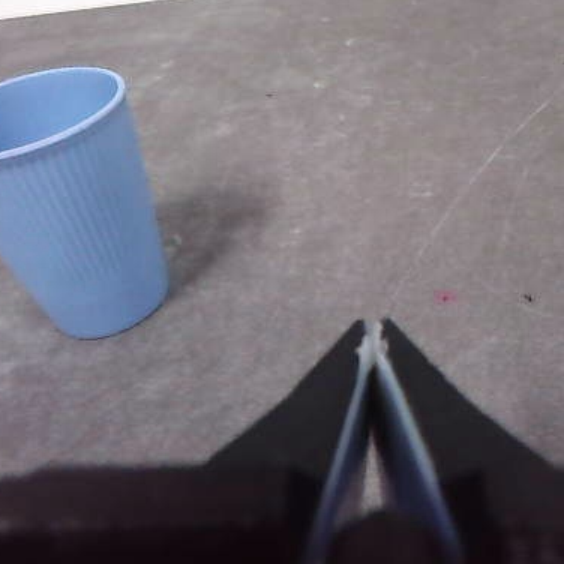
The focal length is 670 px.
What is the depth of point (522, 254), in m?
0.326
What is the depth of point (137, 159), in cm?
29.1
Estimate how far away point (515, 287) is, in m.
0.308
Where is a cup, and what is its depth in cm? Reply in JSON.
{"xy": [33, 152], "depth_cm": 24.5}
